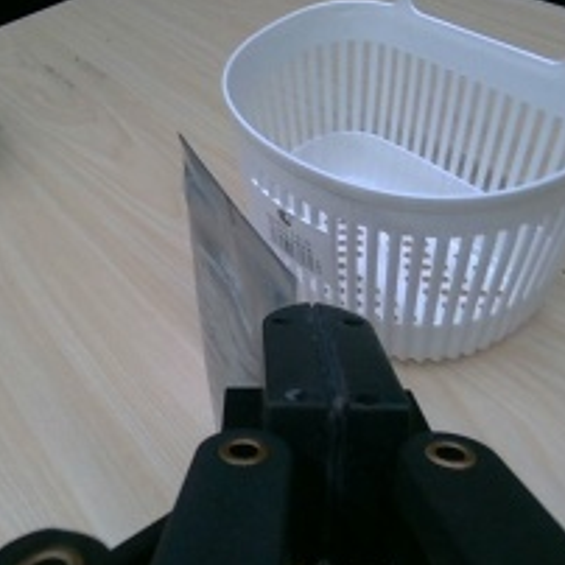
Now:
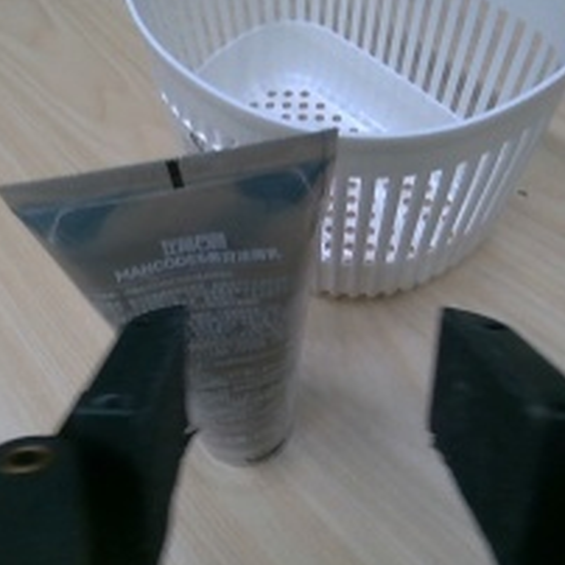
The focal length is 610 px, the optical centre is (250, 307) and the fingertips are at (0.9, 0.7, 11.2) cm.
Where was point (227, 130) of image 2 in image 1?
[317, 201]
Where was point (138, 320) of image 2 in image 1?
[272, 317]
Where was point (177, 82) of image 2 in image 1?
[270, 162]
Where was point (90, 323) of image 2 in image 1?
[173, 387]
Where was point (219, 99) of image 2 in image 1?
[312, 172]
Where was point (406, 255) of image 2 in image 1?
[469, 318]
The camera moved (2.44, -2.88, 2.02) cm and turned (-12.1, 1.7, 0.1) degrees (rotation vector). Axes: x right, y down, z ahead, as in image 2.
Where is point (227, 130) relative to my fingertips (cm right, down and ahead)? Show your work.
Match in image 1: (317, 201)
Lens distortion: small
With the camera's turn undone = (317, 201) rotated by (12.1, -1.7, -0.1) degrees = (302, 61)
Shift in x = 302 - 227 = 75 px
Pixels from centre = 302 - 250 = 52 px
Depth = (focal length × move right - pixels from centre × move ahead) / shift = (610 × 2.44 - 52 × 2.02) / 75 = (1488.4 - 105.04) / 75 = 1383.36 / 75 = 18.4 cm
Right of the camera = (x - centre x) × depth / focal length = (227 - 250) × 18.4 / 610 = -0.7 cm
Down from the camera = (y - centre y) × depth / focal length = (130 - 307) × 18.4 / 610 = -5.3 cm
Offset = (right, down, depth) - fingertips = (-0.7, -5.3, 18.4) - (0.9, 0.7, 11.2) = (-1.6, -6.0, 7.2) cm
Between the fingers? no
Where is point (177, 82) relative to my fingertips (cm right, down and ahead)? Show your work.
Match in image 1: (270, 162)
Lens distortion: small
With the camera's turn undone = (270, 162) rotated by (12.1, -1.7, -0.1) degrees = (252, 17)
Shift in x = 252 - 177 = 75 px
Pixels from centre = 252 - 250 = 2 px
Depth = (focal length × move right - pixels from centre × move ahead) / shift = (610 × 2.44 - 2 × 2.02) / 75 = (1488.4 - 4.04) / 75 = 1484.36 / 75 = 19.8 cm
Right of the camera = (x - centre x) × depth / focal length = (177 - 250) × 19.8 / 610 = -2.4 cm
Down from the camera = (y - centre y) × depth / focal length = (82 - 307) × 19.8 / 610 = -7.3 cm
Offset = (right, down, depth) - fingertips = (-2.4, -7.3, 19.8) - (0.9, 0.7, 11.2) = (-3.3, -8.0, 8.6) cm
Between the fingers? no
